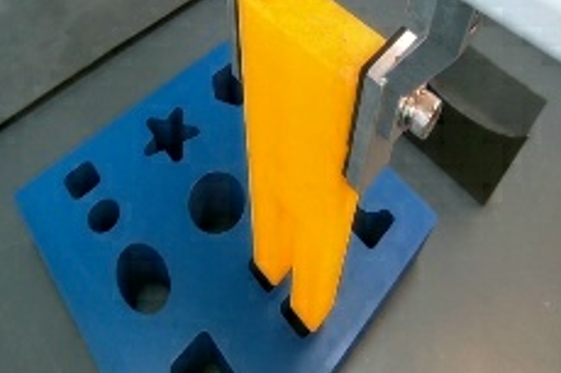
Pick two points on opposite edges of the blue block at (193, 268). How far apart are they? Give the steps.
Physical size: about 23.1 cm
Opposite edges: (57, 166), (332, 372)
Size in pixels = sqrt((332 - 57)^2 + (372 - 166)^2) = 344 px
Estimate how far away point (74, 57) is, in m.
0.397
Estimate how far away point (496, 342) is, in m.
0.295
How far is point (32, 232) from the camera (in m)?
0.263
